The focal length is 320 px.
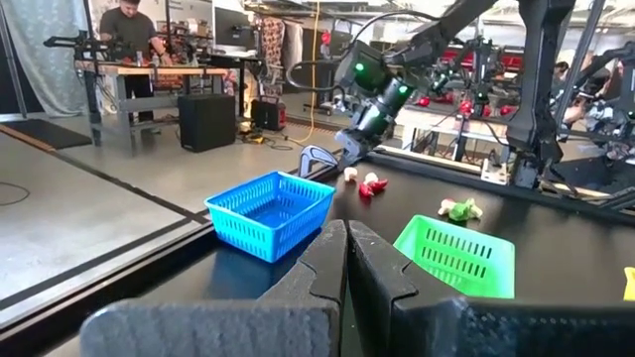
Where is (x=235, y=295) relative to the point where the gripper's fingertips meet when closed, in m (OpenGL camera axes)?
(-0.094, -0.094, -0.211)

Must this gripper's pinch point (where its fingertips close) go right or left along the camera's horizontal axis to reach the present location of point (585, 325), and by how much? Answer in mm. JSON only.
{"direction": "right", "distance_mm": 19}

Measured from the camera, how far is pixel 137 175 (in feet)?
8.974

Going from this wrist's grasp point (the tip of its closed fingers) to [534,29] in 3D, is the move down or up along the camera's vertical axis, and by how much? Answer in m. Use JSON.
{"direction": "up", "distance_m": 0.289}

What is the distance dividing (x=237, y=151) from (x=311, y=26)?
2.042 m

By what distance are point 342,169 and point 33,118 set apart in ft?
14.845

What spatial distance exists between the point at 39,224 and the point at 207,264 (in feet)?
7.193

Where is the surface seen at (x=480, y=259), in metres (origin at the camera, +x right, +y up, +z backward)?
(0.187, -0.090, -0.370)

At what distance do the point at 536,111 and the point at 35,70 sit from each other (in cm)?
463.7

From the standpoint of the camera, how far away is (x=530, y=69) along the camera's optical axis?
0.588 metres

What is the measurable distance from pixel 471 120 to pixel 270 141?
9.193 feet

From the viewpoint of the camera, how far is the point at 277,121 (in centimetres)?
438.0

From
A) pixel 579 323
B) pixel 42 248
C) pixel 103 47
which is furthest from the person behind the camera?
pixel 103 47

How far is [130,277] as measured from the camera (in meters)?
0.318

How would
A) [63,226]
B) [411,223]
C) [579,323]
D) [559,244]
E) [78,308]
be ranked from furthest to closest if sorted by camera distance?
[63,226] > [559,244] > [411,223] > [78,308] > [579,323]

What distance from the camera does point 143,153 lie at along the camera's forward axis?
128.48 inches

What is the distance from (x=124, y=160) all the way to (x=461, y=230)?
335.4cm

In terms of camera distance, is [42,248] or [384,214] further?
[42,248]

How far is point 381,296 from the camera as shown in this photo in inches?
2.61

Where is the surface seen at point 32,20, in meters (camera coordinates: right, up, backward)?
(-2.989, 1.676, -3.313)

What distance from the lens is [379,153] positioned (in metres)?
0.833

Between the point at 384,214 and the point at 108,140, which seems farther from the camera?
the point at 108,140

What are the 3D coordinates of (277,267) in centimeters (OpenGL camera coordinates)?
(-4.9, -9.8, -36.9)

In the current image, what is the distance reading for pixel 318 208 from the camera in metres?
0.431

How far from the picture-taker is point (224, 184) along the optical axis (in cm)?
271.0

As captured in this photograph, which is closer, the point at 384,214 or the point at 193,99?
the point at 384,214

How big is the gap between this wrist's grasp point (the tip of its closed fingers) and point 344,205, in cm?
43.6
